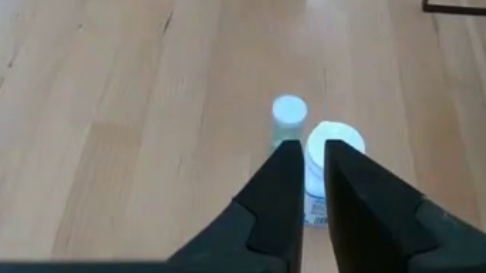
I need to line up with the pale green bottle at x=289, y=120. How far sideways, in centimeters?
0.2 cm left

how far is the pale green bottle at x=289, y=120 in front of gripper along the direction its pointing
A) 44.6 cm B) 91.5 cm C) 21.8 cm
C

